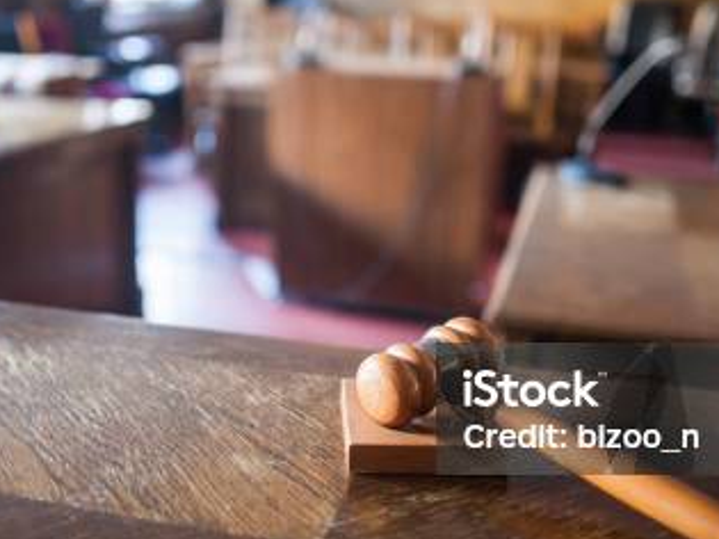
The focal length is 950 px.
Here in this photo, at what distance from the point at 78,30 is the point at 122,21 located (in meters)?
1.14

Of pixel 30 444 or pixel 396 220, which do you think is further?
pixel 396 220

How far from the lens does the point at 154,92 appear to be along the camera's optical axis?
24.7ft

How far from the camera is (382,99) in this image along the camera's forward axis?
391cm

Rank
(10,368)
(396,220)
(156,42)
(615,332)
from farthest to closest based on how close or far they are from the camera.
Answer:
1. (156,42)
2. (396,220)
3. (615,332)
4. (10,368)

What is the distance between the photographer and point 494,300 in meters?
1.88

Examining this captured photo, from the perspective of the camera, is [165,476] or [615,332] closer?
[165,476]

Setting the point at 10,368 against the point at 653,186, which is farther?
the point at 653,186

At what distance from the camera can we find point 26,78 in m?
4.53

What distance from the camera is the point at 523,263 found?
2.09m

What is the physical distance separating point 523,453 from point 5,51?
21.4 ft

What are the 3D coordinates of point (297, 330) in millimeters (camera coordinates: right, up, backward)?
(-256, -249, -3897)

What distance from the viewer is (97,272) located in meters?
3.40

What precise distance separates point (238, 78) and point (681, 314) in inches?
143

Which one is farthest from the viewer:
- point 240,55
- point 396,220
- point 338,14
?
point 338,14

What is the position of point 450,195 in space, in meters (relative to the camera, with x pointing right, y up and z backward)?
(0.38, 0.31, -3.99)

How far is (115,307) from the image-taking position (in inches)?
142

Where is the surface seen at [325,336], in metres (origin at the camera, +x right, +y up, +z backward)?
(-0.14, -0.27, -3.85)

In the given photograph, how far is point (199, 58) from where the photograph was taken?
6.75 m

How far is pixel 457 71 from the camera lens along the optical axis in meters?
3.87

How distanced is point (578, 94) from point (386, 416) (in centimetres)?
685

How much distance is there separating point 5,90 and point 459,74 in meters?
2.15

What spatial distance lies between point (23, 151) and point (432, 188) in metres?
1.79
